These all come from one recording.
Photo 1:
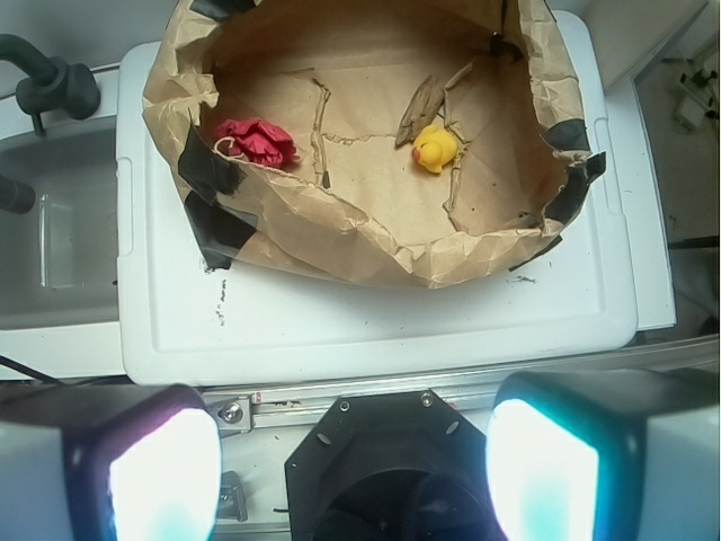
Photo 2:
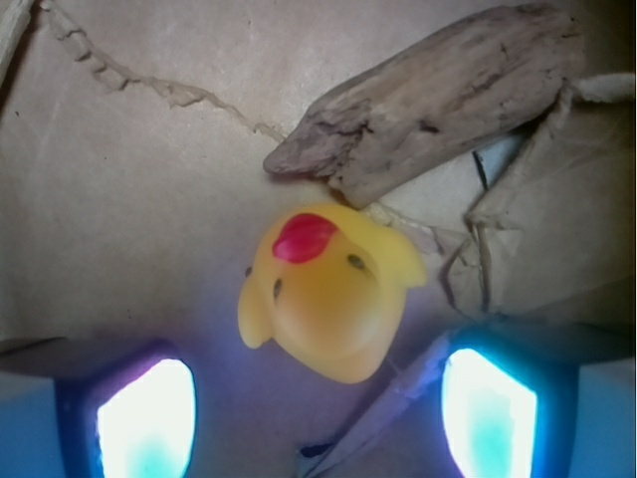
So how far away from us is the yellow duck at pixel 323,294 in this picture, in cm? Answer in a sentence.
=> The camera is 5.0 cm from the yellow duck at pixel 323,294.
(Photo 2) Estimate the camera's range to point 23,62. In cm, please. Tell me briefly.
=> 6.2 cm, roughly.
